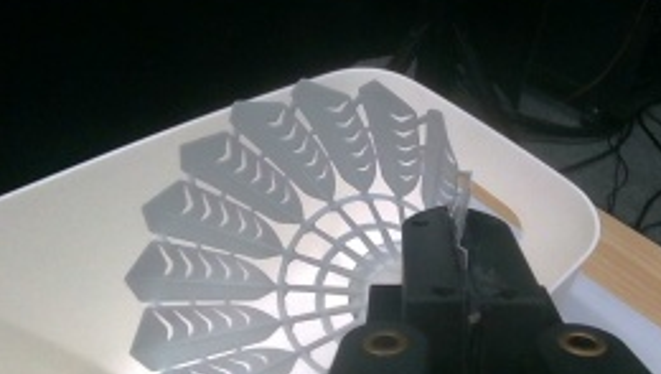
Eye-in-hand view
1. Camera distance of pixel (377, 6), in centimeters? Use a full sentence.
In this image, the depth of pixel (377, 6) is roughly 141 cm.
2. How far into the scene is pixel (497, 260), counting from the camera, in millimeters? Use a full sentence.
The range from the camera to pixel (497, 260) is 89 mm.
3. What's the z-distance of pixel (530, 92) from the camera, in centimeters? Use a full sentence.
The camera is separated from pixel (530, 92) by 157 cm.
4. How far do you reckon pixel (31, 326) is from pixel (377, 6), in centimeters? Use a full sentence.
As the crow flies, pixel (31, 326) to pixel (377, 6) is 126 cm.
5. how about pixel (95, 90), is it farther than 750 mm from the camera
yes
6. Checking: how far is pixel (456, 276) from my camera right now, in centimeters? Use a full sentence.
From the lens, pixel (456, 276) is about 9 cm away.
